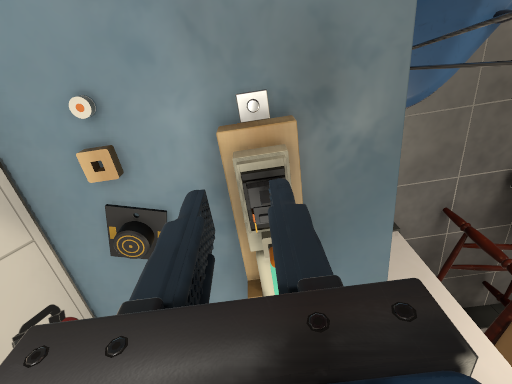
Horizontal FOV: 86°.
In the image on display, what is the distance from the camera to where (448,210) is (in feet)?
3.915

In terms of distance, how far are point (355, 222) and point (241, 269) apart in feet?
0.411

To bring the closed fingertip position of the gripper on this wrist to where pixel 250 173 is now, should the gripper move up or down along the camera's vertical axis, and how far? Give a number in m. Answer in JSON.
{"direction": "up", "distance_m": 0.021}

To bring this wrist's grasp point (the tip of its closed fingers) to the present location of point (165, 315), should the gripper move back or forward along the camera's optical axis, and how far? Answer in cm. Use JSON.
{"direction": "back", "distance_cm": 8.9}

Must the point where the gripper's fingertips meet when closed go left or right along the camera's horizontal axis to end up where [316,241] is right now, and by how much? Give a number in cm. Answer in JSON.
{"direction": "right", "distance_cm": 2.9}

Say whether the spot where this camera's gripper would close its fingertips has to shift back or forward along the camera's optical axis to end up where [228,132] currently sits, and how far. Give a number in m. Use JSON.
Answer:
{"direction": "forward", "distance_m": 0.048}

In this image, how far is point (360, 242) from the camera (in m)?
0.278

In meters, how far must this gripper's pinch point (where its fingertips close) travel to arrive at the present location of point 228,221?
0.111

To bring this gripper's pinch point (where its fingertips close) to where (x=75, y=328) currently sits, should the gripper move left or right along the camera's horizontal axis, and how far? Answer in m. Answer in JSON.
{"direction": "left", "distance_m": 0.034}

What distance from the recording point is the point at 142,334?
61 millimetres

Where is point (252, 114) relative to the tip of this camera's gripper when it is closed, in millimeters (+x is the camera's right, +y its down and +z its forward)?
(6, -68, 60)

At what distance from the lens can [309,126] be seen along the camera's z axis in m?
0.222

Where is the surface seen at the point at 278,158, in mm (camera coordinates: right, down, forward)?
(15, -23, 189)

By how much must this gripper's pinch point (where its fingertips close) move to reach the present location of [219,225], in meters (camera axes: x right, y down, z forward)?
(-0.026, 0.024, 0.109)

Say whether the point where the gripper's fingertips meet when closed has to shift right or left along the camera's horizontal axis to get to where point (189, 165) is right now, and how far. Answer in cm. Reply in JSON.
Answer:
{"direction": "left", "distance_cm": 4.8}

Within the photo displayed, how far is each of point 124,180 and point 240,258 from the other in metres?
0.133

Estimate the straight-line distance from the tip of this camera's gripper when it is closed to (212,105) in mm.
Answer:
98

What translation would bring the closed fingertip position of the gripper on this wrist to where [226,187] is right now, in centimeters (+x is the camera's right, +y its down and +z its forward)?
(-1.8, -1.2, 9.1)

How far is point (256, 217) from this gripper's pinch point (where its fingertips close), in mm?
43

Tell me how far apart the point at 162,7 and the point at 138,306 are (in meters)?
0.188
